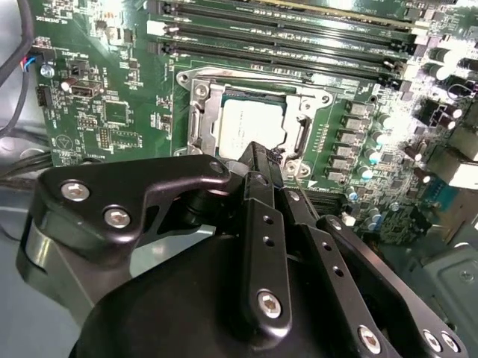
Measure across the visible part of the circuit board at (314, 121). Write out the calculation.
Real size ≈ 29.3 cm
Opposite edges: (45, 121), (464, 121)
Apparent size = 464 − 45 = 419 px
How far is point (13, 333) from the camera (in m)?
0.16
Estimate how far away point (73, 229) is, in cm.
6.5
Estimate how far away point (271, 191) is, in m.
0.12
